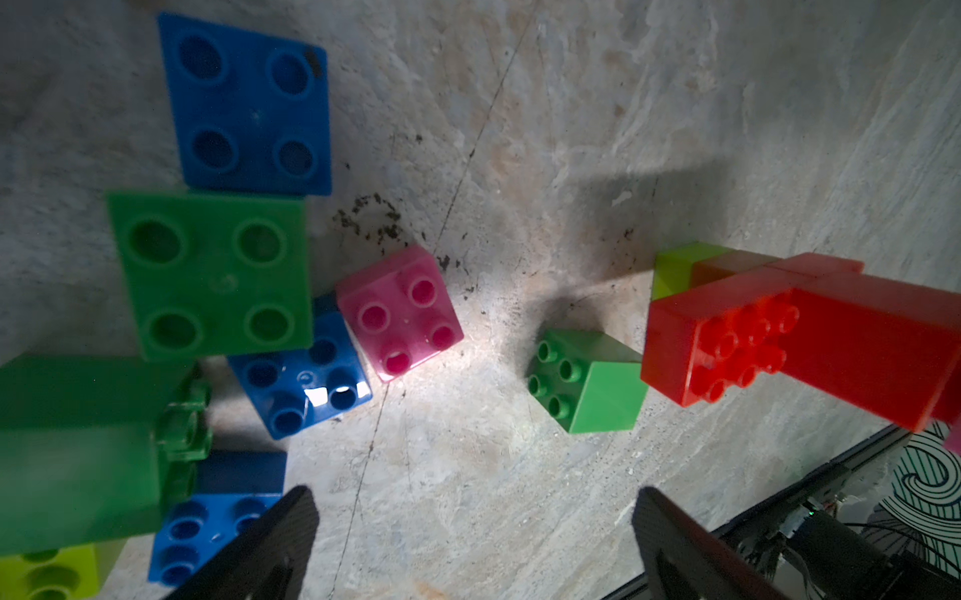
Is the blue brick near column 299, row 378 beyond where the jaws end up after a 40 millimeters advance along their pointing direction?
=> No.
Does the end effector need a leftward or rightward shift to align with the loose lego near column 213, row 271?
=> Going by the photo, left.
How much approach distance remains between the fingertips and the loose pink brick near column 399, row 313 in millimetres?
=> 34 millimeters from the fingertips.
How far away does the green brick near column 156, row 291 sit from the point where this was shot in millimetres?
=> 65 millimeters, roughly.
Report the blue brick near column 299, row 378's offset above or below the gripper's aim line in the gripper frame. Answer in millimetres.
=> Move 24 millimeters up.
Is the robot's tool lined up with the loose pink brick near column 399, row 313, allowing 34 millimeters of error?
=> No.
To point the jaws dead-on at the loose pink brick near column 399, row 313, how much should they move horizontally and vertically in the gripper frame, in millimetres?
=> Shift 24 millimeters left and 37 millimeters up.
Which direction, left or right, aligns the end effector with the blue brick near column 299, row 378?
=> Hmm, left.
